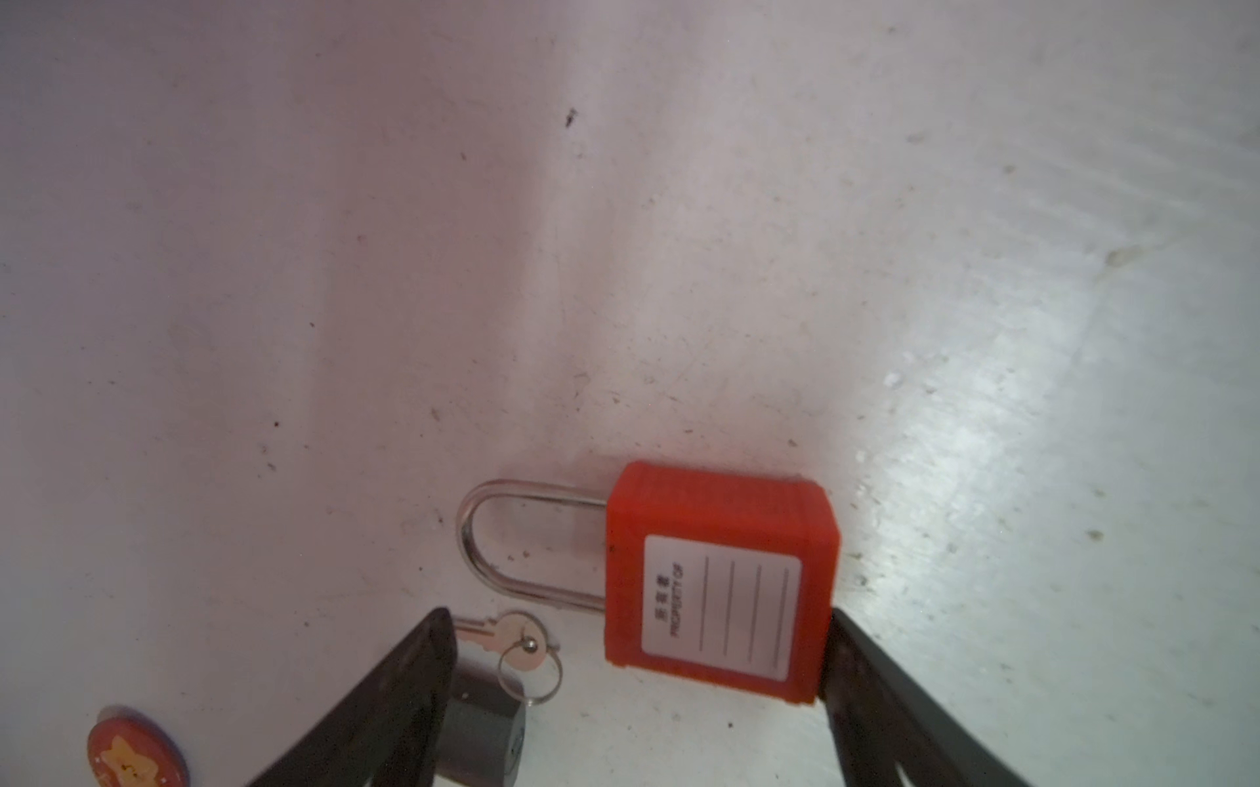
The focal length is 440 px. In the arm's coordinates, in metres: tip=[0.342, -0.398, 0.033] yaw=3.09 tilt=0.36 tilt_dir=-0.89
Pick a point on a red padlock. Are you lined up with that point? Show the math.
Red padlock: pixel (723, 580)
Going straight down, the gripper lands at: (629, 641)
Offset right in the image ≈ 0.019 m
Offset up in the image ≈ 0.017 m
Image right, in the arm's axes = (cos(yaw), sin(yaw)) = (cos(3.09), sin(3.09)) = (-0.999, 0.052)
Image up, in the arm's axes = (-sin(yaw), cos(yaw)) = (-0.052, -0.999)
Move = offset right × image right + offset up × image up = 0.019 × (-0.999, 0.052) + 0.017 × (-0.052, -0.999) = (-0.020, -0.016) m
New position = tip + move = (0.342, -0.398) + (-0.020, -0.016) = (0.322, -0.414) m
Length of the move = √((-0.020)² + (-0.016)²) = 0.026 m
Lined up (within 0.02 m)? 0.026 ≥ 0.02, so no
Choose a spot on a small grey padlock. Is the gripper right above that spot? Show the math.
Small grey padlock: pixel (477, 736)
Going straight down, the gripper lands at: (629, 641)
Offset right in the image ≈ -0.049 m
Offset up in the image ≈ -0.049 m
Image right, in the arm's axes = (cos(yaw), sin(yaw)) = (cos(3.09), sin(3.09)) = (-0.999, 0.052)
Image up, in the arm's axes = (-sin(yaw), cos(yaw)) = (-0.052, -0.999)
Move = offset right × image right + offset up × image up = -0.049 × (-0.999, 0.052) + (-0.049) × (-0.052, -0.999) = (0.051, 0.046) m
New position = tip + move = (0.342, -0.398) + (0.051, 0.046) = (0.393, -0.352) m
Length of the move = √(0.051² + 0.046²) = 0.069 m
Lined up (within 0.02 m)? 0.069 ≥ 0.02, so no
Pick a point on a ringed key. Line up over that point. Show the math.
Ringed key: pixel (518, 639)
Going straight down, the gripper lands at: (629, 641)
Offset right in the image ≈ -0.040 m
Offset up in the image ≈ -0.025 m
Image right, in the arm's axes = (cos(yaw), sin(yaw)) = (cos(3.09), sin(3.09)) = (-0.999, 0.052)
Image up, in the arm's axes = (-sin(yaw), cos(yaw)) = (-0.052, -0.999)
Move = offset right × image right + offset up × image up = -0.040 × (-0.999, 0.052) + (-0.025) × (-0.052, -0.999) = (0.041, 0.023) m
New position = tip + move = (0.342, -0.398) + (0.041, 0.023) = (0.383, -0.375) m
Length of the move = √(0.041² + 0.023²) = 0.047 m
Lined up before moving (within 0.02 m)? 0.047 ≥ 0.02, so no
